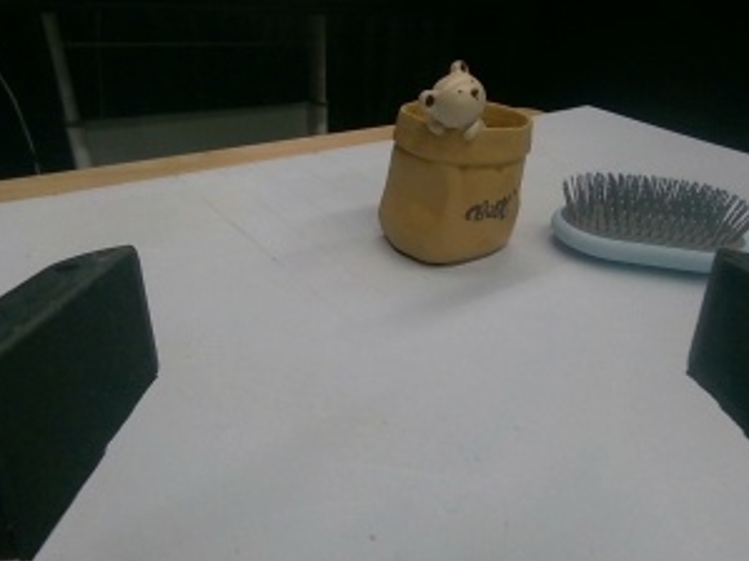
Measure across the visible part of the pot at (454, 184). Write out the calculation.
True size ≈ 7.6 cm
Opposite edges: (389, 169), (519, 195)
Size in the image = √((519 - 389)² + (195 - 169)²) = 133 px
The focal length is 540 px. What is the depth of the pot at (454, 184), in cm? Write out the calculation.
Distance from the camera = focal length × true size / size in the image = 540 × 7.6 / 133 = 30.9 cm
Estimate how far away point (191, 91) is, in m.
1.626
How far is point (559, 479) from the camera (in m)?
0.188
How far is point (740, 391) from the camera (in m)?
0.084
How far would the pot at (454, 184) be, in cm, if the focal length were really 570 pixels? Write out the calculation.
Distance from the camera = focal length × true size / size in the image = 570 × 7.6 / 133 = 32.6 cm
